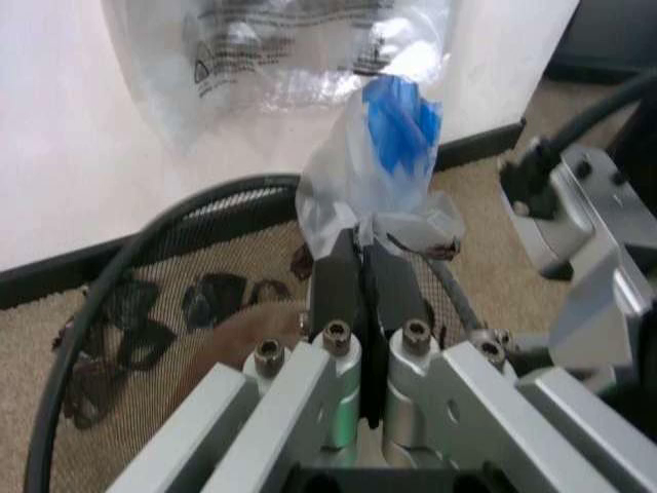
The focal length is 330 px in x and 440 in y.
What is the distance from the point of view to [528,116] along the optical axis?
768 millimetres

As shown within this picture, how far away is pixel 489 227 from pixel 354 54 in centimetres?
37.8

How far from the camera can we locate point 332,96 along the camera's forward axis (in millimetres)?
387

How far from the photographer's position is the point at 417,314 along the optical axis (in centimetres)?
9.7

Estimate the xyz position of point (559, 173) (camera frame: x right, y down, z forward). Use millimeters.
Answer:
(104, -26, 147)

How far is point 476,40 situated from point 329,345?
52.4cm

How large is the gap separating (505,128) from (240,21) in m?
0.551

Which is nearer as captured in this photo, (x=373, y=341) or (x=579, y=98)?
(x=373, y=341)

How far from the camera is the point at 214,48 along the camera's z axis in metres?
0.335

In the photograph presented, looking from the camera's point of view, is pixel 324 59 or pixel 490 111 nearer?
pixel 324 59

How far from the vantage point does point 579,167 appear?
0.149 m

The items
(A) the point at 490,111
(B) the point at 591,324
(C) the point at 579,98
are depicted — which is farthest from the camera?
(C) the point at 579,98

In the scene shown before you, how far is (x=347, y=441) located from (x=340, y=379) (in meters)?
0.017

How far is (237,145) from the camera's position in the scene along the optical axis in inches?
17.32

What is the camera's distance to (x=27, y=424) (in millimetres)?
387

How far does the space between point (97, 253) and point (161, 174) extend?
132mm

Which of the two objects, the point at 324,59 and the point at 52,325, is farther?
the point at 52,325

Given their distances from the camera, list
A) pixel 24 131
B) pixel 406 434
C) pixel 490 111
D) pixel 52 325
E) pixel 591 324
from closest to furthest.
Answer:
pixel 406 434 < pixel 591 324 < pixel 24 131 < pixel 52 325 < pixel 490 111

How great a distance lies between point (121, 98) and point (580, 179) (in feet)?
1.301

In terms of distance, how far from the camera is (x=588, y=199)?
0.141 metres

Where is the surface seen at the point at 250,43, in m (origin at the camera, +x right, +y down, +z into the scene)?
(-0.077, -0.159, 0.341)

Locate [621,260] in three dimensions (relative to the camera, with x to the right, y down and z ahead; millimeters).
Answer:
(112, 3, 126)

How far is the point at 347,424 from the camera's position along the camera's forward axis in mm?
89
